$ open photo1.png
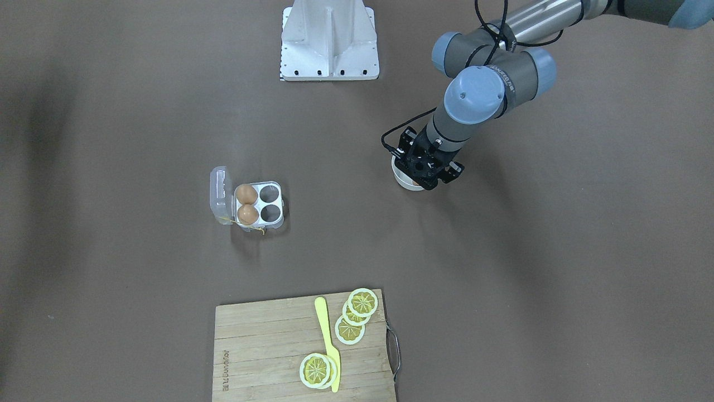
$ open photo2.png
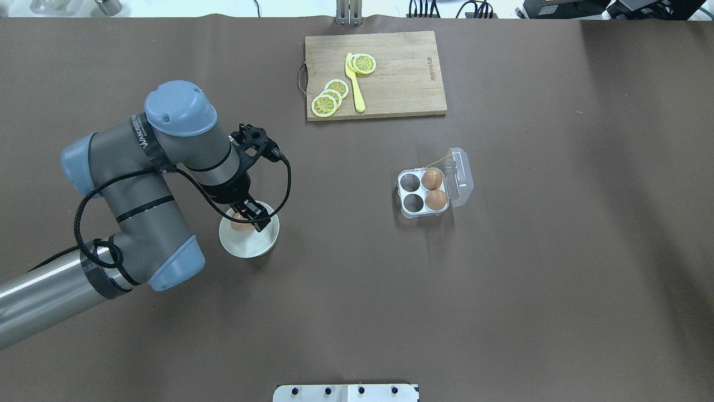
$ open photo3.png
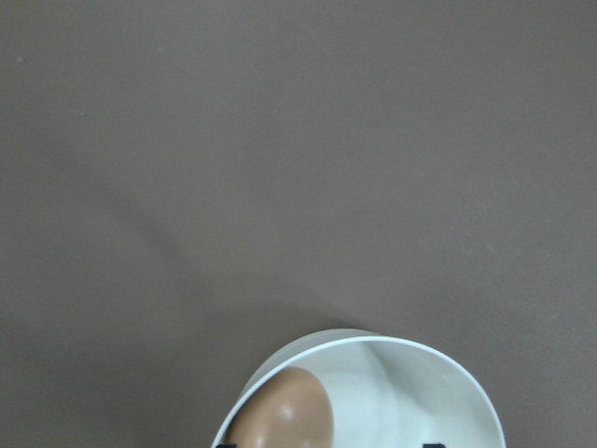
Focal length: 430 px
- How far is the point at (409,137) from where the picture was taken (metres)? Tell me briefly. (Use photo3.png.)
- The point at (409,137) sits 0.202 meters from the camera.
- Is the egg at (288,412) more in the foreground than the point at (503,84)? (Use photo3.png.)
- Yes
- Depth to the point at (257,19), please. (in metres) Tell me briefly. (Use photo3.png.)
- The point at (257,19) sits 0.188 meters from the camera.
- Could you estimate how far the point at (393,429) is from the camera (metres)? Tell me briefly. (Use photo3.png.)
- The range from the camera to the point at (393,429) is 0.206 meters.
